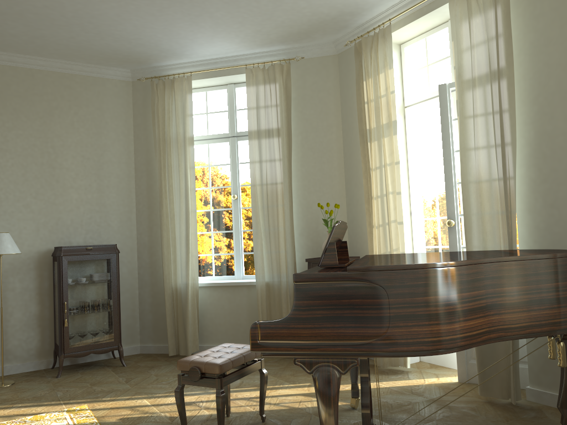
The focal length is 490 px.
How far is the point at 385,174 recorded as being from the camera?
488 centimetres

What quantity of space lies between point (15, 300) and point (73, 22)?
3085 mm

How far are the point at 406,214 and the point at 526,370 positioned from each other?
186 centimetres

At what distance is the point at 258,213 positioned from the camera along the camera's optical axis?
5746 mm

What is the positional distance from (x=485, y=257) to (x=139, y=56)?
472 cm

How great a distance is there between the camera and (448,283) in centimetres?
246

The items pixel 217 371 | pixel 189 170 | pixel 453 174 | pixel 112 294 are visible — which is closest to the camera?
pixel 217 371

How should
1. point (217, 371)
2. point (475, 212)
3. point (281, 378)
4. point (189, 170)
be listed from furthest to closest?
point (189, 170) → point (281, 378) → point (475, 212) → point (217, 371)

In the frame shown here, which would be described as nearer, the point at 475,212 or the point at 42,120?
the point at 475,212

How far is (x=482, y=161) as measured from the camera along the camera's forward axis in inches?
156

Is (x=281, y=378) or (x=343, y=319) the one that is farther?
(x=281, y=378)

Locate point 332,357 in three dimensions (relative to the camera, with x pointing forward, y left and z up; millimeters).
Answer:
(2498, -249, -739)

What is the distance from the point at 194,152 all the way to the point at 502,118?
11.6 feet

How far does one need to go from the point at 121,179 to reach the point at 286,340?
4.38 m

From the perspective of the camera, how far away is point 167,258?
596 centimetres

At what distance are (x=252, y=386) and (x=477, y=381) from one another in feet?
6.57

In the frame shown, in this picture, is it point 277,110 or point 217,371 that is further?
point 277,110

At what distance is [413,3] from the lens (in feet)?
15.5

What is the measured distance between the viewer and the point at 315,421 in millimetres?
3587

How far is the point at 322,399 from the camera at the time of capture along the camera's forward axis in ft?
8.09

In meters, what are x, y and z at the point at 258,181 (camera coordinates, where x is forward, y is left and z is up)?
(5.84, 0.29, 0.37)

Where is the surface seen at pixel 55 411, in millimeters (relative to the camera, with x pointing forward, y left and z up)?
(4058, 1888, -1650)

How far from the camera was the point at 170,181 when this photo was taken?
6027 millimetres
